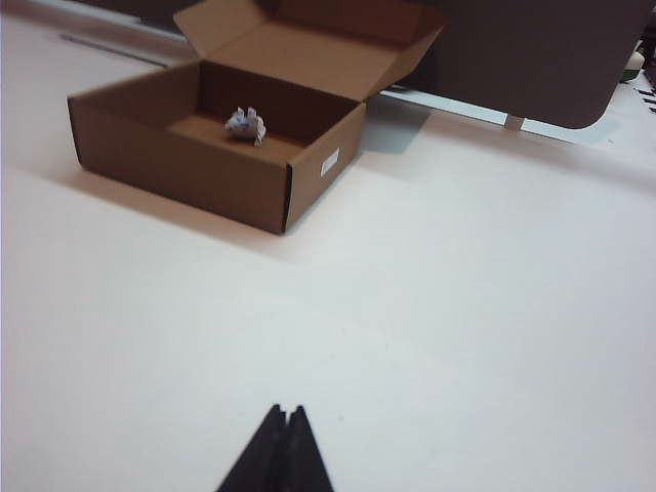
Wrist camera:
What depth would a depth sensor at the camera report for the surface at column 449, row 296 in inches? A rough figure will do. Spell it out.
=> fourteen inches
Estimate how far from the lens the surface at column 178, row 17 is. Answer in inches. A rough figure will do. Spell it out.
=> twenty-one inches
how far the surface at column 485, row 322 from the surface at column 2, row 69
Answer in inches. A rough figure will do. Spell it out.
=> twenty-six inches
